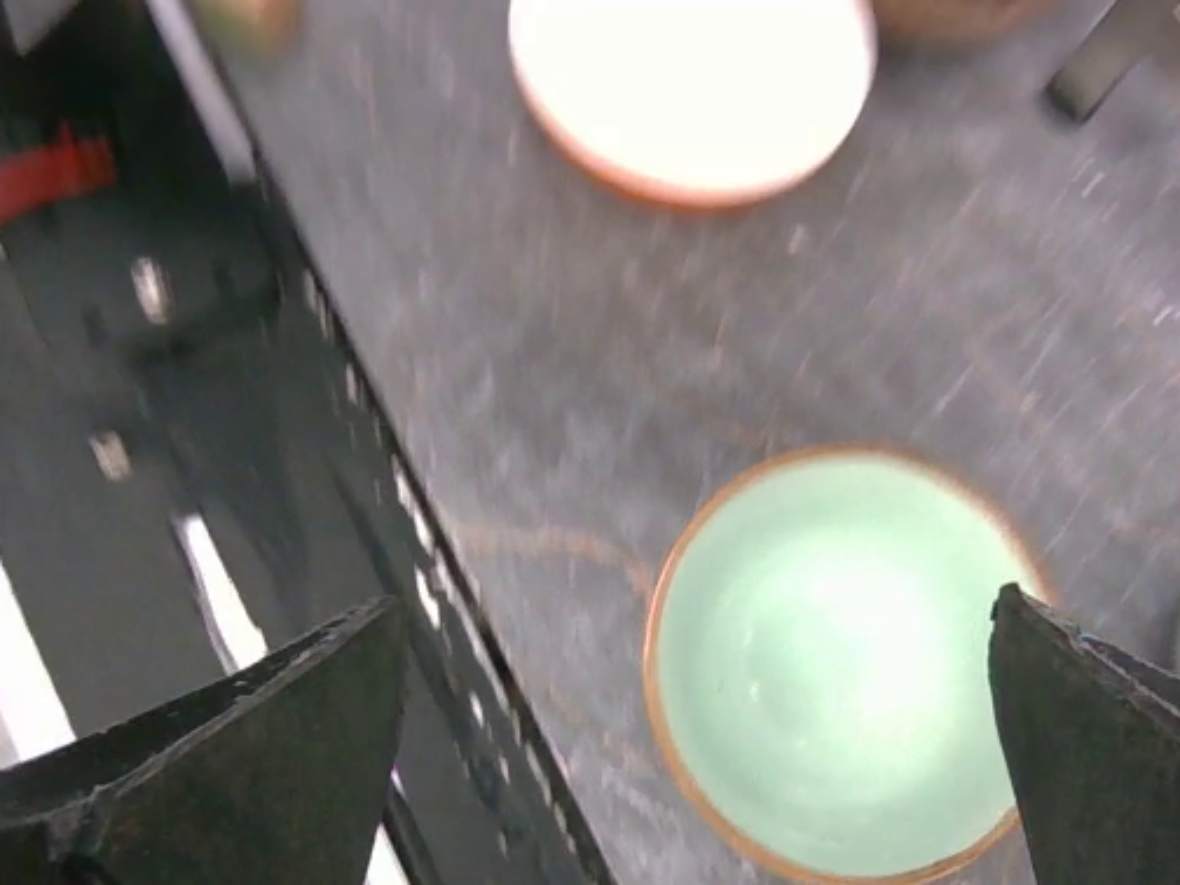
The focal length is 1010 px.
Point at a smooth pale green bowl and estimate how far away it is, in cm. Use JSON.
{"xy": [822, 666], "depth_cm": 30.6}
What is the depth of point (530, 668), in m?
0.320
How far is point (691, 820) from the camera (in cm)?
31.7
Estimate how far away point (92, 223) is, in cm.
31.9
